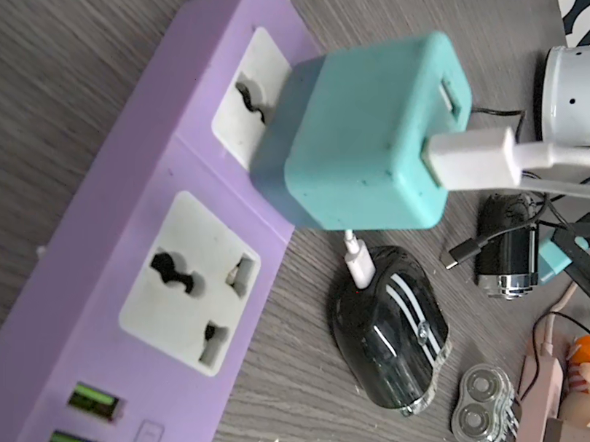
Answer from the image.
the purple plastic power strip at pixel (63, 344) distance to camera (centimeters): 9.6
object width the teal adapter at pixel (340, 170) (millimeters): 49
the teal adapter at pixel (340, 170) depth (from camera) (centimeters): 11.1
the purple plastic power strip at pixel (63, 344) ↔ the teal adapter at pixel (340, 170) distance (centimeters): 6.8
